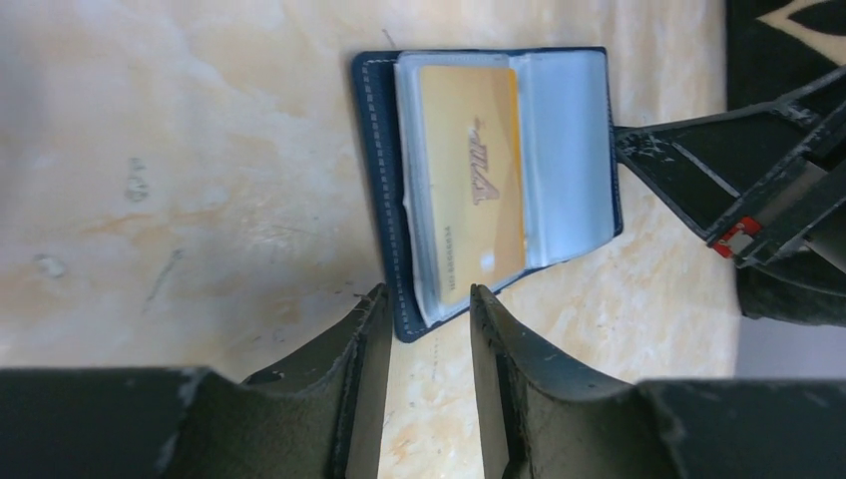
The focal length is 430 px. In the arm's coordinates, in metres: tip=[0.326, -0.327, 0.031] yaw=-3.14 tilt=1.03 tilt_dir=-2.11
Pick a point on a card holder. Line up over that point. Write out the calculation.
Card holder: pixel (374, 75)
Going straight down, the gripper lands at: (414, 292)
Offset right in the image ≈ -0.016 m
Offset up in the image ≈ 0.073 m
Image right, in the arm's axes = (cos(yaw), sin(yaw)) = (cos(-3.14), sin(-3.14)) = (-1.000, -0.002)
Image up, in the arm's axes = (-sin(yaw), cos(yaw)) = (0.002, -1.000)
Move = offset right · image right + offset up · image up = -0.016 · (-1.000, -0.002) + 0.073 · (0.002, -1.000) = (0.016, -0.073) m
New position = tip + move = (0.326, -0.327) + (0.016, -0.073) = (0.342, -0.400) m
Length of the move = √(0.016² + (-0.073)²) = 0.075 m
Already lined up (within 0.02 m)? 0.075 ≥ 0.02, so no
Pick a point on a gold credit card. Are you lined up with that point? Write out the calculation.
Gold credit card: pixel (468, 94)
Going straight down, the gripper lands at: (414, 292)
Offset right in the image ≈ 0.021 m
Offset up in the image ≈ 0.073 m
Image right, in the arm's axes = (cos(yaw), sin(yaw)) = (cos(-3.14), sin(-3.14)) = (-1.000, -0.002)
Image up, in the arm's axes = (-sin(yaw), cos(yaw)) = (0.002, -1.000)
Move = offset right · image right + offset up · image up = 0.021 · (-1.000, -0.002) + 0.073 · (0.002, -1.000) = (-0.021, -0.073) m
New position = tip + move = (0.326, -0.327) + (-0.021, -0.073) = (0.305, -0.400) m
Length of the move = √((-0.021)² + (-0.073)²) = 0.076 m
Lined up (within 0.02 m)? 0.076 ≥ 0.02, so no
